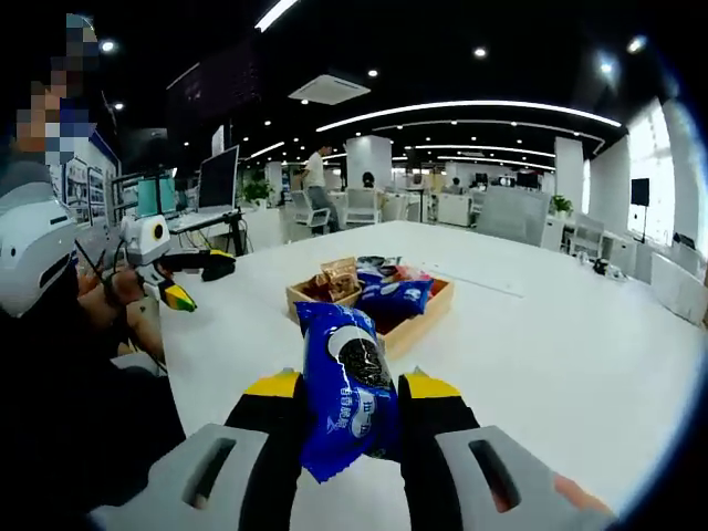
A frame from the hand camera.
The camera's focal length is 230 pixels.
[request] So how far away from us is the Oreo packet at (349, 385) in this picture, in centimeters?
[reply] 8.3
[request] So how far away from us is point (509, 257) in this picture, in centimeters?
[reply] 66.0
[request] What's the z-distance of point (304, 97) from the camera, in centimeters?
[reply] 287.2
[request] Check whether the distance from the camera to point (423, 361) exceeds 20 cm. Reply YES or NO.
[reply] YES
